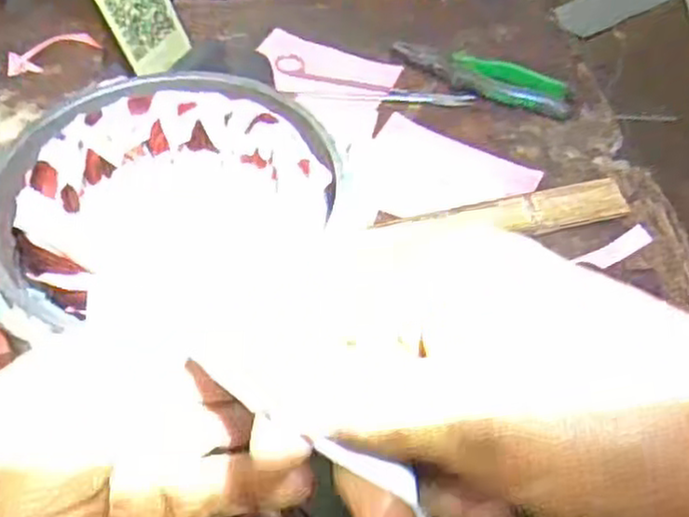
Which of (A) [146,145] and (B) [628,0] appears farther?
(B) [628,0]

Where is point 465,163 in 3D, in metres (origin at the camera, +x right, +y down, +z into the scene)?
(0.116, -0.090, 0.691)

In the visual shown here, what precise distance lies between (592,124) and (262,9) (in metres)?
0.409

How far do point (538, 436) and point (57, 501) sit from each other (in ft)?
0.414

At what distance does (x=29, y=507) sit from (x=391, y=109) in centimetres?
59.8

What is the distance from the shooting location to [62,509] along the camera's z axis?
19.7 centimetres

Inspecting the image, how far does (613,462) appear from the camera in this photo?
0.515 feet

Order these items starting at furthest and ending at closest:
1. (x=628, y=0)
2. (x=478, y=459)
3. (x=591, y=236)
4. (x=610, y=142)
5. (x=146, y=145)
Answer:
(x=628, y=0) → (x=610, y=142) → (x=591, y=236) → (x=146, y=145) → (x=478, y=459)

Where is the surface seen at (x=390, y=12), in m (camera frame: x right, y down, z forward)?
(0.054, -0.291, 0.864)

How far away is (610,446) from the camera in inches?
6.18

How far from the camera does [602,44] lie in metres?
1.965

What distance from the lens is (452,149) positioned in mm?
706

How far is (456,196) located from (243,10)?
1.237 ft

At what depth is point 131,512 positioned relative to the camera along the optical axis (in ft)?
0.834

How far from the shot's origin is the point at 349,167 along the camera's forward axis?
68.5 centimetres

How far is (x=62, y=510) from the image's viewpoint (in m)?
0.196

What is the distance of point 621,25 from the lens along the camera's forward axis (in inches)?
78.10

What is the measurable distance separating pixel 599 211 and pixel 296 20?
0.431 metres

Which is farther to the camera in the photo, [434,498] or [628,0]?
[628,0]

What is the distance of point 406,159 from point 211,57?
0.202 metres

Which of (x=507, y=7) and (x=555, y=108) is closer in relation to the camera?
(x=555, y=108)

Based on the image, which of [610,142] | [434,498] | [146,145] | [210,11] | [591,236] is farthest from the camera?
[210,11]

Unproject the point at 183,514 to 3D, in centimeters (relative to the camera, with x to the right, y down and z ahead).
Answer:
(-5.7, 9.1, 26.2)
